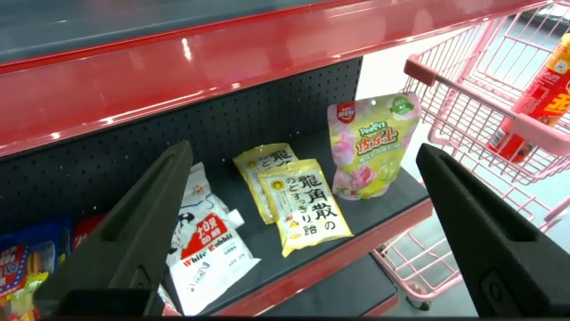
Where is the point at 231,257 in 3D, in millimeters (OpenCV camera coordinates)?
(-86, 151, 479)

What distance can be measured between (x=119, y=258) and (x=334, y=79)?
2.151ft

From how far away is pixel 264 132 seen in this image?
25.97 inches

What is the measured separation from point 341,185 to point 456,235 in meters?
0.470

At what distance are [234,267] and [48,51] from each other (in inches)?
15.76

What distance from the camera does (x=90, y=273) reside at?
0.227 feet

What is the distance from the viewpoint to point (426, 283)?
84.0 centimetres

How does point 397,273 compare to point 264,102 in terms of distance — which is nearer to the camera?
point 264,102

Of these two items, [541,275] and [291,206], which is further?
[291,206]

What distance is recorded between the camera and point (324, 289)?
0.848m

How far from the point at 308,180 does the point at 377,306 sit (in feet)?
1.605

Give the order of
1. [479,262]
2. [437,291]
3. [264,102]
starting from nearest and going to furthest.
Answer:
[479,262] < [264,102] < [437,291]

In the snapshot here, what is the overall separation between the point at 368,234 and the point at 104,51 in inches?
19.84

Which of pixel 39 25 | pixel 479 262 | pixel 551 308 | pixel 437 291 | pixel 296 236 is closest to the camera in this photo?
pixel 551 308

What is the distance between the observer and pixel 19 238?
0.489 metres

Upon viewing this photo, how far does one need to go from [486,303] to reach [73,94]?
0.647ft

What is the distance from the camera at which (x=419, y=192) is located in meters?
0.598

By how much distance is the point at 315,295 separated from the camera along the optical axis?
836 millimetres

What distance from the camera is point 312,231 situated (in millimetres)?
515

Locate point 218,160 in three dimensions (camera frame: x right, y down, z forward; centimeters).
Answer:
(-14.2, -0.9, 64.1)

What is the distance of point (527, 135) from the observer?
43.4 centimetres

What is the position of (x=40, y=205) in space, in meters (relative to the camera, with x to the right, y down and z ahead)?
(-0.425, 0.071, 0.509)

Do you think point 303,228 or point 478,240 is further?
point 303,228
